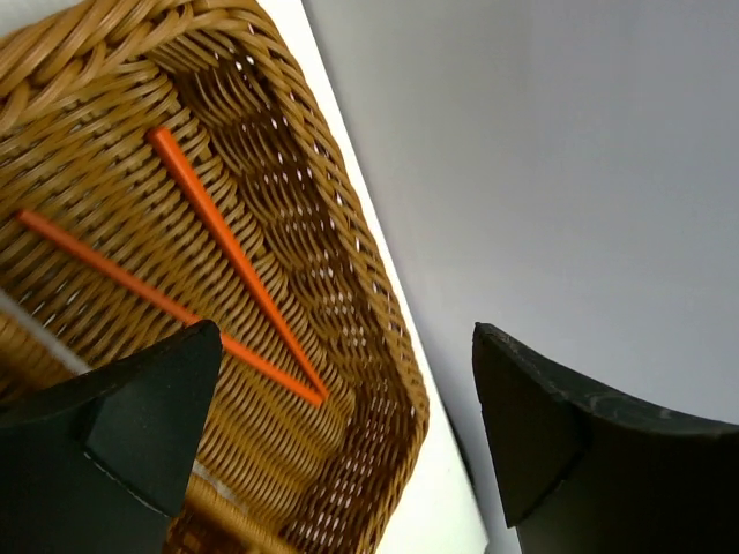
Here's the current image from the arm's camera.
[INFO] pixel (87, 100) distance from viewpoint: 16 centimeters
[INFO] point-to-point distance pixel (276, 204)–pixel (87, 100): 8 centimeters
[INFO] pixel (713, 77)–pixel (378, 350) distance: 21 centimeters
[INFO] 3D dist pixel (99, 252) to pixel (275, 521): 20 centimeters
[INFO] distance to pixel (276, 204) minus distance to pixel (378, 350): -6 centimeters
